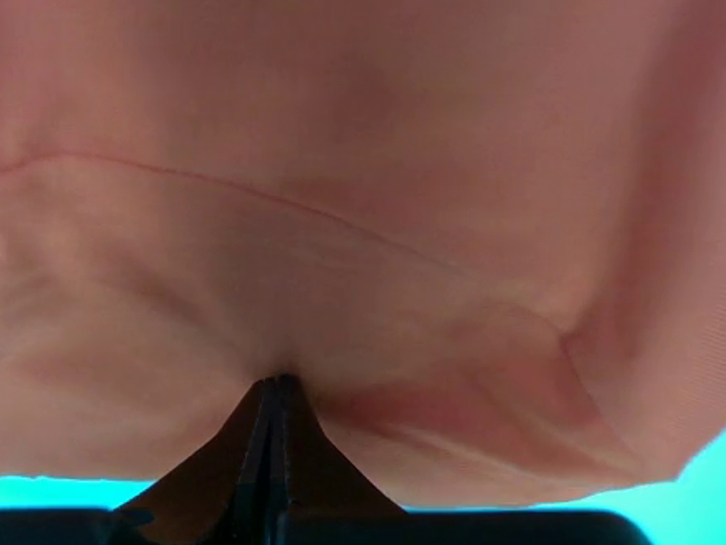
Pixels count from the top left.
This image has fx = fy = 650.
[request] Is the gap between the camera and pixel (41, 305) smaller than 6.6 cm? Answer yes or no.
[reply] No
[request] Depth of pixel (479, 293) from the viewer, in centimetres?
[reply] It's about 11.7 cm away.
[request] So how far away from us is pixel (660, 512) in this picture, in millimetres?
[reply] Close to 163 mm.
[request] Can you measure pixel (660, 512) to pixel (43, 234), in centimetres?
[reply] Just about 15.5 cm.
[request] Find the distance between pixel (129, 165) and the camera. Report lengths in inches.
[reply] Looks like 4.3 in.
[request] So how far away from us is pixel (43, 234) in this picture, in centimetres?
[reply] Roughly 11.8 cm from the viewpoint.
